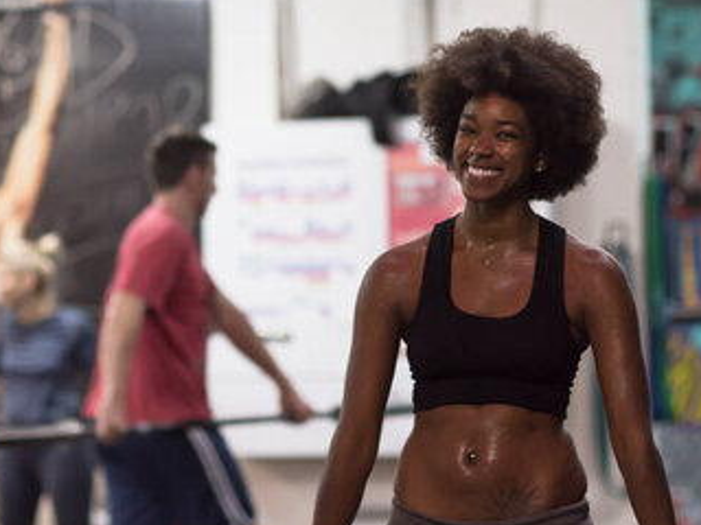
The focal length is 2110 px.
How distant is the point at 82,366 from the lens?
728 centimetres

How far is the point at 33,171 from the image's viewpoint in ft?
26.6

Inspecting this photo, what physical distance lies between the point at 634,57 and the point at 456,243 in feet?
14.8

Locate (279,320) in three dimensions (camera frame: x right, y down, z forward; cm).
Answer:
(-26, 21, 771)

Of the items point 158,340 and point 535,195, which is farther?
point 158,340

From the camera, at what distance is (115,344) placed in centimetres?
571

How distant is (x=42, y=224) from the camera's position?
26.5 feet

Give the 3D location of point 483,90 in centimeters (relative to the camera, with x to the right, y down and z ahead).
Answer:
(22, -28, 342)

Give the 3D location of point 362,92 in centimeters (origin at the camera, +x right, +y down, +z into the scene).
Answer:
(4, -62, 774)

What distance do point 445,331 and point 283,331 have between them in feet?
14.3

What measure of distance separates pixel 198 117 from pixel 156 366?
227 centimetres

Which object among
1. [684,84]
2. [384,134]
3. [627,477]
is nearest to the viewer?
[627,477]

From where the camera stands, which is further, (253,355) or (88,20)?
(88,20)

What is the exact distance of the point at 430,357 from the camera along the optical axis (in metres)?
3.35

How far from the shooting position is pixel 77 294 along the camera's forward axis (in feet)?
26.4

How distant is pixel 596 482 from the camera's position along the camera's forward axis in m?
7.93

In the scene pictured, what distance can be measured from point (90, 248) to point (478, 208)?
478 centimetres

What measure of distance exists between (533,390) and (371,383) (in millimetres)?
270

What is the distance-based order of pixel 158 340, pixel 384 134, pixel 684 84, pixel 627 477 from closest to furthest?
pixel 627 477
pixel 158 340
pixel 384 134
pixel 684 84

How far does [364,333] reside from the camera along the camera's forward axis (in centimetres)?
341

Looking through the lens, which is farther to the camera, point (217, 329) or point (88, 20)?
point (88, 20)

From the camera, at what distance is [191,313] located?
5.91 meters

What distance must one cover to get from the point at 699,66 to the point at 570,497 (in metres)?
6.39
